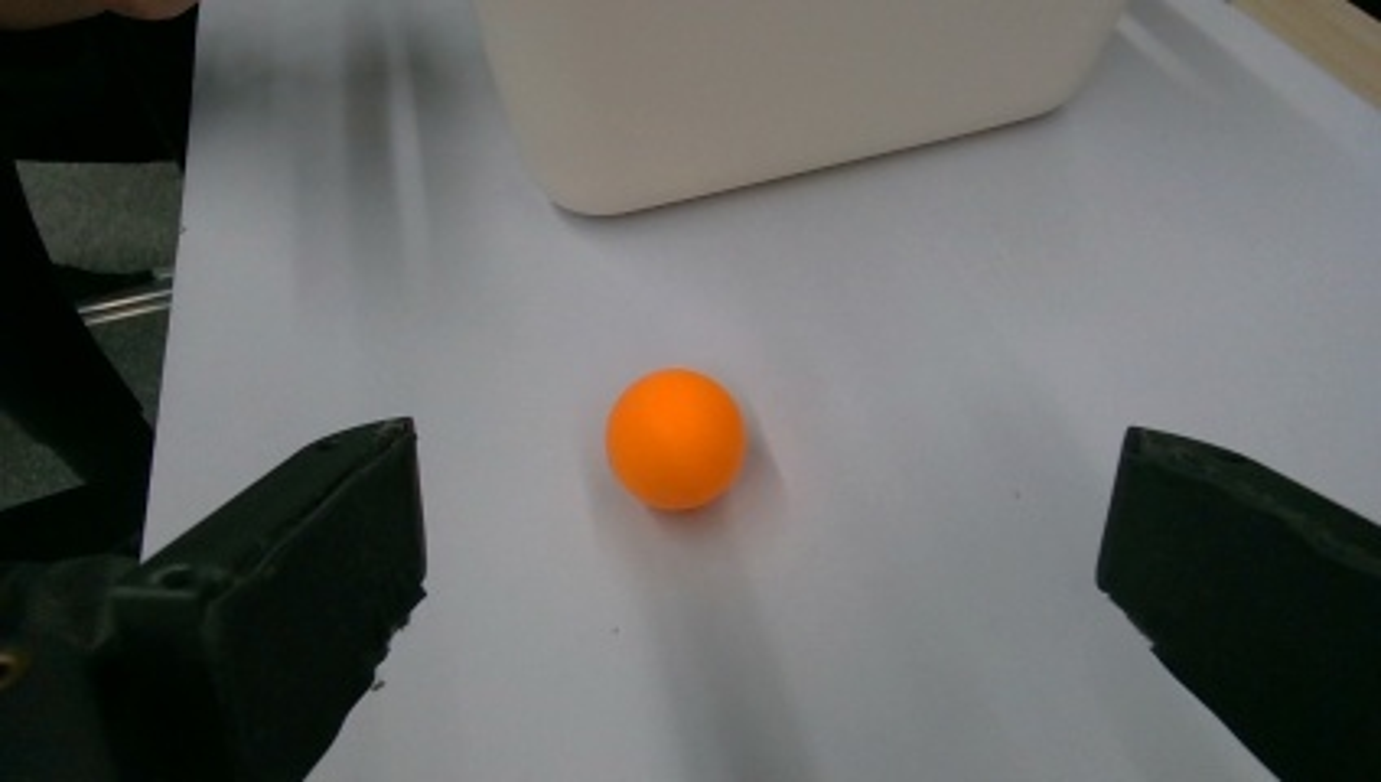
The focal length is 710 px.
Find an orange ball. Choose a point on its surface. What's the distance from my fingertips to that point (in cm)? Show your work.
Where the fingertips would meet: pixel (744, 445), depth ≈ 11.2 cm
Orange ball: pixel (672, 431), depth ≈ 18.6 cm
Forward = object depth − fingertip depth = 18.6 − 11.2 = 7.4 cm
Right of the fingertips ≈ -1.3 cm
Down from the fingertips ≈ 0.2 cm
Total distance = √(forward² + right² + down²) = √(7.4² + (-1.3)² + 0.2²) = 7.5 cm
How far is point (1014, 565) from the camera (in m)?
0.20
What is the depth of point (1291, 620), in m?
0.07
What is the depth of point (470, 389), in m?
0.24
